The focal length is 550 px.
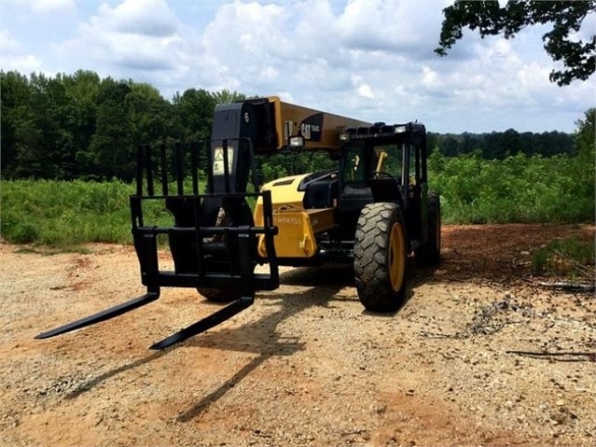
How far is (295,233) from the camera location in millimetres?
6422

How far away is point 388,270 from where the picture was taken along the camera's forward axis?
19.0ft

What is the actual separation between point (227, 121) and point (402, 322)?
2752mm

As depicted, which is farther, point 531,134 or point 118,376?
point 531,134

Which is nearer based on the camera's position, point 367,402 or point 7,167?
point 367,402

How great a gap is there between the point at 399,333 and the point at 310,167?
177 inches

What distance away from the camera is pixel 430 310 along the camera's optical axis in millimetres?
6020

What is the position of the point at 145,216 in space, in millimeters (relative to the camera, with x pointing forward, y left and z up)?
(15422, 4228, 182)

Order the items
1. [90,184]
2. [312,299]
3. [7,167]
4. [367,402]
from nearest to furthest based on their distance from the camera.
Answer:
1. [367,402]
2. [312,299]
3. [90,184]
4. [7,167]

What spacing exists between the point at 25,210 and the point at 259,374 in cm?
1611

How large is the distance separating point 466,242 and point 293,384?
7.75 m

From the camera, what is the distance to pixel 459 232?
12.7 metres

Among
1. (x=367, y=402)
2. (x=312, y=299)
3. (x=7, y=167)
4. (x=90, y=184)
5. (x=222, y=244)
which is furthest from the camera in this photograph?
(x=7, y=167)

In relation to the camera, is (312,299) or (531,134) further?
(531,134)

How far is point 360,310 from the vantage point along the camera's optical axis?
241 inches

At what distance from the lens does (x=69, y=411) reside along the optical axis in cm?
396

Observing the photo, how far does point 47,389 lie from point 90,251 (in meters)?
7.61

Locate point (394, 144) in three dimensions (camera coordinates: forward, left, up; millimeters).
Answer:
(7312, -1267, 1045)

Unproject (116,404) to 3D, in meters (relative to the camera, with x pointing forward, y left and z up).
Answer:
(4.01, 1.31, -1.31)

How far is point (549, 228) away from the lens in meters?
12.3

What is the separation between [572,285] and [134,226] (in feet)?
16.4

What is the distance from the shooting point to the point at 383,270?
573 cm

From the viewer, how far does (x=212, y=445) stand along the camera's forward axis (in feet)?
11.3
